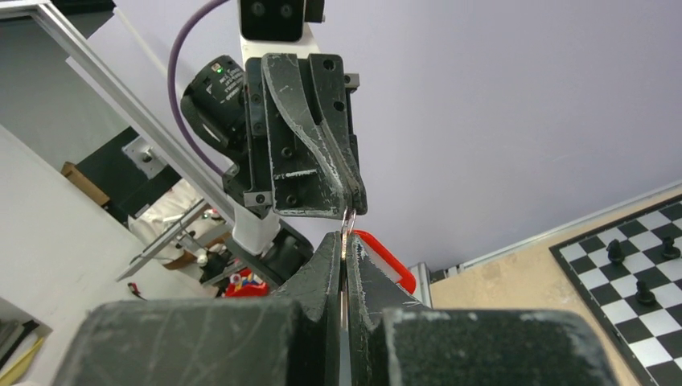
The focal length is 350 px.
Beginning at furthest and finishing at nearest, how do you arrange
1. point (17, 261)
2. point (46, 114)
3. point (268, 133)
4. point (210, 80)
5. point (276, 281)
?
point (46, 114) → point (17, 261) → point (276, 281) → point (210, 80) → point (268, 133)

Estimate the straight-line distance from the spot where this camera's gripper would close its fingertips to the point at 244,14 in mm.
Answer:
177

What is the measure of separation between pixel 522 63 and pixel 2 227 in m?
2.713

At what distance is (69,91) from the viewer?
2.809 meters

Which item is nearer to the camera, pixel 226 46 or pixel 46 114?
pixel 226 46

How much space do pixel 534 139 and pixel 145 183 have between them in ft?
3.571

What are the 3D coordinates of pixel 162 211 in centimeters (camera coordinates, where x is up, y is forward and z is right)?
(-5.3, 140.3, -74.8)

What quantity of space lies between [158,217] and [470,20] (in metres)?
1.296

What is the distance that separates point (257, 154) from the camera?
0.237m

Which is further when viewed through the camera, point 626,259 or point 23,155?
point 23,155

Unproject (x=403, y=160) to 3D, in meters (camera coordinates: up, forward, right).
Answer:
(0.083, 0.777, 0.124)

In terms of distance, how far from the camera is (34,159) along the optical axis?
231.2 cm

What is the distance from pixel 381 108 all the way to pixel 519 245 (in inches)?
18.34

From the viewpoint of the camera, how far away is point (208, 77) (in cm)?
29.1

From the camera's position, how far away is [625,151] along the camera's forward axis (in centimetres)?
70.7

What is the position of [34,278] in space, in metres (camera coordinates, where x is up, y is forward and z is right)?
(-0.471, 2.014, -1.824)

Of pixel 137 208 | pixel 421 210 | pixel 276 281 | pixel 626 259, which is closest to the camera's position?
pixel 276 281

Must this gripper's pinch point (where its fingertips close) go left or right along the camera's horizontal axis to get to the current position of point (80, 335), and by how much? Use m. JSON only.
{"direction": "left", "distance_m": 0.023}

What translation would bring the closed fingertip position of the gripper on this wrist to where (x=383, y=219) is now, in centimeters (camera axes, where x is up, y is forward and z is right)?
(-2.7, 72.1, 9.1)

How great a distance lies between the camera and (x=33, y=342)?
6.183 ft

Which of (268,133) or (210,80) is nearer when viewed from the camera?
(268,133)

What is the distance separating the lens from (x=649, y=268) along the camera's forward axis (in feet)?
1.898

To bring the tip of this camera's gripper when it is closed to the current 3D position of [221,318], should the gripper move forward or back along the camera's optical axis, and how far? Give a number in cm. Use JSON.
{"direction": "back", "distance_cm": 11.5}

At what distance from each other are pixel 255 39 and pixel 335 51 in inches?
18.16

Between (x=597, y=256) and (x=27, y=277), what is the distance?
270.0 centimetres

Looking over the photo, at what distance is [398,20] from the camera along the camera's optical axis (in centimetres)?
62.3

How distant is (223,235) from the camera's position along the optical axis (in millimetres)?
1252
